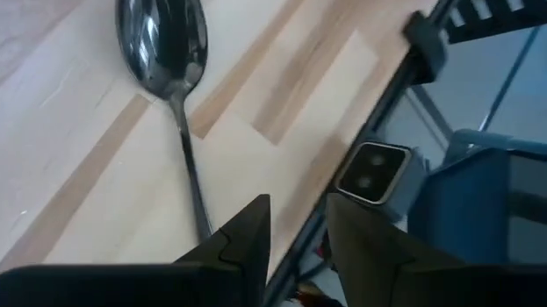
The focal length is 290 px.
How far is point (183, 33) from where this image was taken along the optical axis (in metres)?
0.144

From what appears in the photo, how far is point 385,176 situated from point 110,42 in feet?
0.583

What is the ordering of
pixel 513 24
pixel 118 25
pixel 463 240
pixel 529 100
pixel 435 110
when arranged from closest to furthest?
pixel 118 25, pixel 513 24, pixel 463 240, pixel 435 110, pixel 529 100

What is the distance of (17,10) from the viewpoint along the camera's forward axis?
5.06 inches

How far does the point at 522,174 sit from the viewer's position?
0.844 m

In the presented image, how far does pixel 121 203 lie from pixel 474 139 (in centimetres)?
100.9

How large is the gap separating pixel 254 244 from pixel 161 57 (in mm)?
114

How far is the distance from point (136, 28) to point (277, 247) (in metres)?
0.160

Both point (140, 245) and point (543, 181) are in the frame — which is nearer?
point (140, 245)

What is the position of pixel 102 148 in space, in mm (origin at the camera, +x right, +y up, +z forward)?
(-90, 3, 149)

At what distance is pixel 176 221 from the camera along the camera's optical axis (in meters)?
0.170

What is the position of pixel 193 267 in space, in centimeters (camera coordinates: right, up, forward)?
(-1.0, -1.4, 3.5)

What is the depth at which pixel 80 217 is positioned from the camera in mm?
147

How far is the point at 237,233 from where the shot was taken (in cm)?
7.2

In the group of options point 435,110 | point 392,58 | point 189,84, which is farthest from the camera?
point 435,110

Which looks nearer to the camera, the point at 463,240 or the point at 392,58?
the point at 392,58

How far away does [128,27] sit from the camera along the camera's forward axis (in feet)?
0.420

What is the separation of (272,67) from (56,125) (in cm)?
12.4

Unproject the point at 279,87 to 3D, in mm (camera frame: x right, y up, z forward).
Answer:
(4, 45, 192)

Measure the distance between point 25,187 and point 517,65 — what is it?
8.558ft

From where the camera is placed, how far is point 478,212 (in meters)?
0.866

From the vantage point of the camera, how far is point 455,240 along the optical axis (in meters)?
0.824

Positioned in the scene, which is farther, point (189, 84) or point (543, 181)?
point (543, 181)
